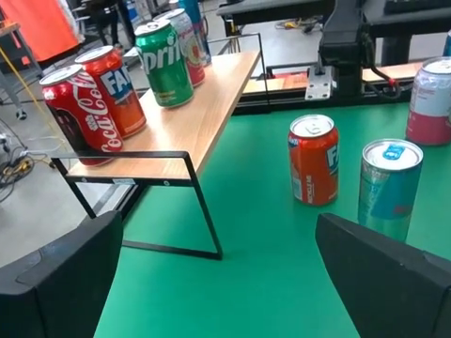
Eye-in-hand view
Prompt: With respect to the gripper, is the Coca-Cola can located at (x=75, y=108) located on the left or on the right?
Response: I'm going with left.

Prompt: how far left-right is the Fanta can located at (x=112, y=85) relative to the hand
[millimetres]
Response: 118 millimetres to the left.

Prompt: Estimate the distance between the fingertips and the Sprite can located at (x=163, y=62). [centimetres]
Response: Approximately 38.0 centimetres.

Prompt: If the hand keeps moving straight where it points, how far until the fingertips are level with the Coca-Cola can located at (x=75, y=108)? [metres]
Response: Still 0.262 metres.

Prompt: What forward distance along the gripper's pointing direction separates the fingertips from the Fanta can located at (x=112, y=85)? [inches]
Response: Looks like 12.7 inches.

